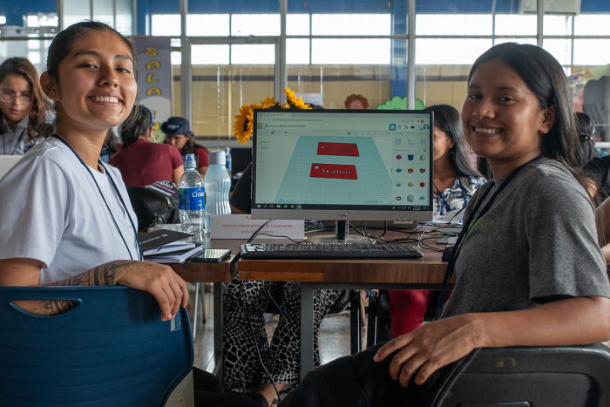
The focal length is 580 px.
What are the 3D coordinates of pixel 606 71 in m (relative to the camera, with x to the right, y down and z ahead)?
(4.08, -1.78, 7.92)

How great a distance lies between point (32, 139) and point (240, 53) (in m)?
5.11

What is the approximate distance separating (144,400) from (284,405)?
24 centimetres

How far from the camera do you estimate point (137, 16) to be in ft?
26.6

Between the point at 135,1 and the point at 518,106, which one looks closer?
the point at 518,106

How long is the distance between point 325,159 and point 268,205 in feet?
0.76

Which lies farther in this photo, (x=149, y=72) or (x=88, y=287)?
(x=149, y=72)

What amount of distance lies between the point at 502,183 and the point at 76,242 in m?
0.87

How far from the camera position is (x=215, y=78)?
810 cm

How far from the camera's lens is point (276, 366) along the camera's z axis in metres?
2.40

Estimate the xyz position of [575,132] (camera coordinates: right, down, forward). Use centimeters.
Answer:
(56, -15, 121)

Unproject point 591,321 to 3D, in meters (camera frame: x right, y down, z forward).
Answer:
(0.44, 0.18, 0.90)

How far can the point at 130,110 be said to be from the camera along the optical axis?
146 cm

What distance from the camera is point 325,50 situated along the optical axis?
7988mm

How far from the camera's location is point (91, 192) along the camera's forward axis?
3.95ft

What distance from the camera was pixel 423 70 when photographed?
7.94m

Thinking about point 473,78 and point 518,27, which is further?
point 518,27

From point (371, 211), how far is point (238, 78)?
656 centimetres

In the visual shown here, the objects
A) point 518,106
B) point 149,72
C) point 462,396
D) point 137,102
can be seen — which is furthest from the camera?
point 149,72

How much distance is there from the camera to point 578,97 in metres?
7.90

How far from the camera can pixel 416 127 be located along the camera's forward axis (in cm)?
187

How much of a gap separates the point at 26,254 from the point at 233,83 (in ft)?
23.9

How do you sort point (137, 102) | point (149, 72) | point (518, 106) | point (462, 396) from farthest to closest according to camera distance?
point (149, 72) → point (137, 102) → point (518, 106) → point (462, 396)
